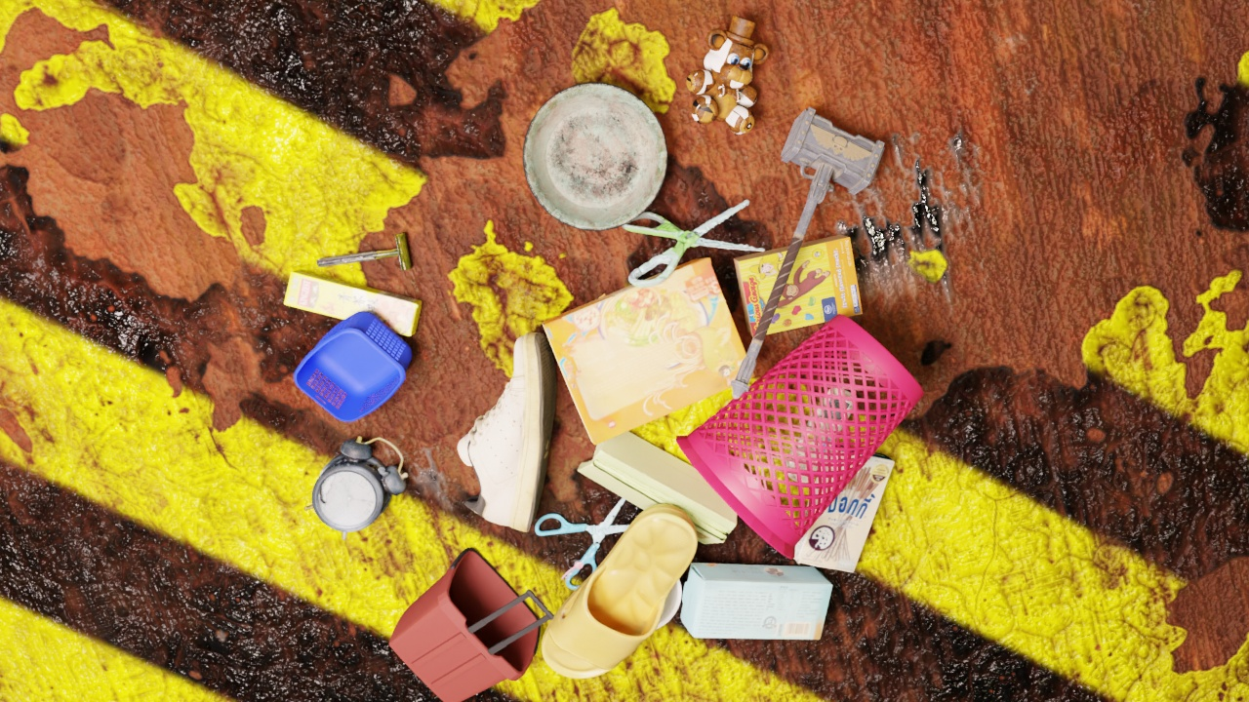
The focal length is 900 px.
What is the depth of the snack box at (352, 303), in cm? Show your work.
Edges: (286, 288), (418, 320)
Actual size across the line of sight: about 15.6 cm
Size in pixels = sqrt((418 - 286)^2 + (320 - 288)^2) = 136 px
Distance from the camera = focal length * actual size / size in pixels = 900 * 15.6 / 136 = 103.2 cm
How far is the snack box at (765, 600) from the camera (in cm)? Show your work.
Edges: (681, 598), (829, 603)
Actual size across the line of sight: about 17.7 cm
Size in pixels = sqrt((829 - 681)^2 + (603 - 598)^2) = 148 px
Distance from the camera = focal length * actual size / size in pixels = 900 * 17.7 / 148 = 107.6 cm
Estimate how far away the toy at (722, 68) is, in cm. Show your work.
Edges: (733, 16), (710, 122)
Actual size across the line of sight: about 11.6 cm
Size in pixels = sqrt((733 - 710)^2 + (122 - 16)^2) = 108 px
Distance from the camera = focal length * actual size / size in pixels = 900 * 11.6 / 108 = 96.7 cm
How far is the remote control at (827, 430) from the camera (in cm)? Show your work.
Edges: (834, 387), (819, 471)
Actual size across the line of sight: about 10.2 cm
Size in pixels = sqrt((834 - 819)^2 + (471 - 387)^2) = 85 px
Distance from the camera = focal length * actual size / size in pixels = 900 * 10.2 / 85 = 108.0 cm
